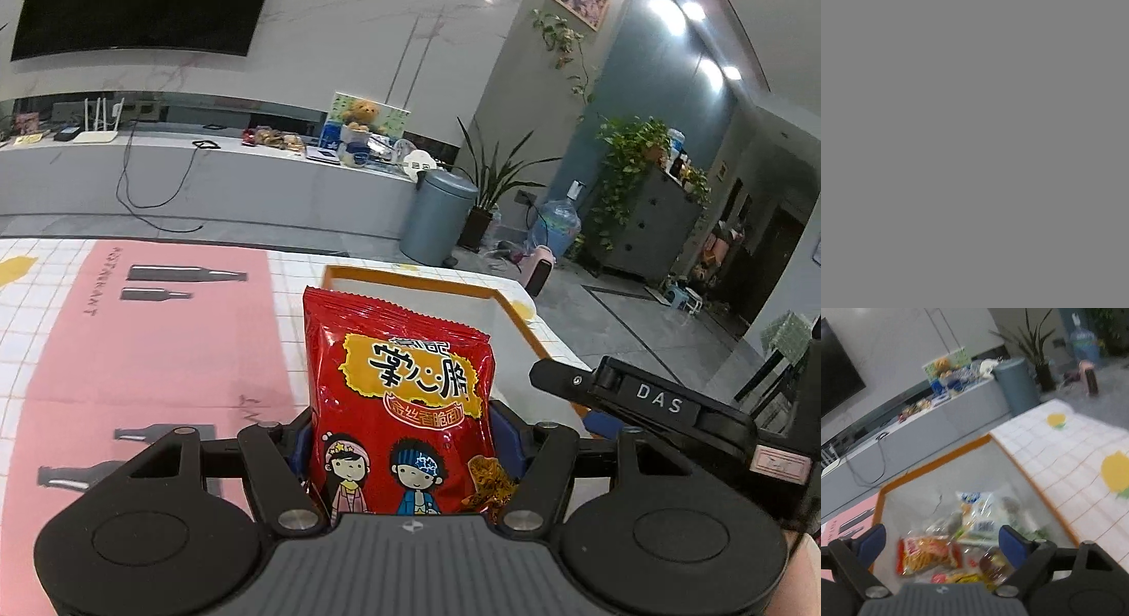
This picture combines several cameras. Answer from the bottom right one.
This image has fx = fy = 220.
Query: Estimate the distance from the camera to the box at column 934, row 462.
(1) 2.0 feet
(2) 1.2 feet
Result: 2
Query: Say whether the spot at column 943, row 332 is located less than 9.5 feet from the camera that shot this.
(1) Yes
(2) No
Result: 1
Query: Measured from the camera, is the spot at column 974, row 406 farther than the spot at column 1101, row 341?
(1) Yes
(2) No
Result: 2
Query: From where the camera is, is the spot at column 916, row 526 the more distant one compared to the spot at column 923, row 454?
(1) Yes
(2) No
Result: 2
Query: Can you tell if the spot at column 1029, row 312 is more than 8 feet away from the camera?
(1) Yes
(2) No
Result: 2
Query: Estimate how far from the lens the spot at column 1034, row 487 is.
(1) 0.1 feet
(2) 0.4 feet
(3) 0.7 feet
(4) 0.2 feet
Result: 3
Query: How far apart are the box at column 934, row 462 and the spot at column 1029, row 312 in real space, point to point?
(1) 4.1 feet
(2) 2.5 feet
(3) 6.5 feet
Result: 3
